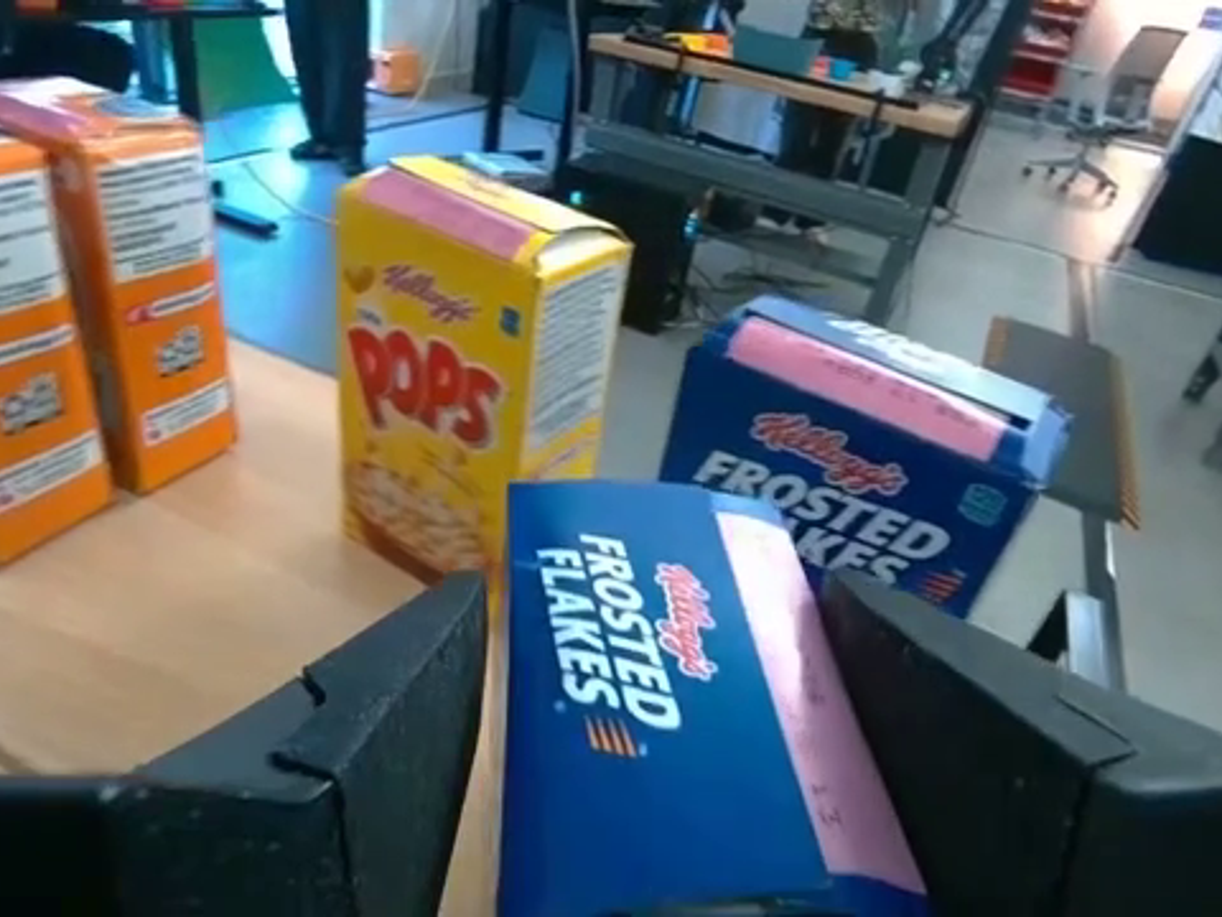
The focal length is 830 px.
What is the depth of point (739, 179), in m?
2.82
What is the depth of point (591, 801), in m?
0.08
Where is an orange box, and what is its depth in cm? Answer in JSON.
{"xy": [120, 143], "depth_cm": 23.3}
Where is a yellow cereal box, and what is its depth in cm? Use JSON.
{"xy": [482, 271], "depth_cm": 20.5}
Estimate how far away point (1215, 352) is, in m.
3.01
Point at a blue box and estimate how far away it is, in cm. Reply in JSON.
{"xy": [838, 421], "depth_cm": 16.3}
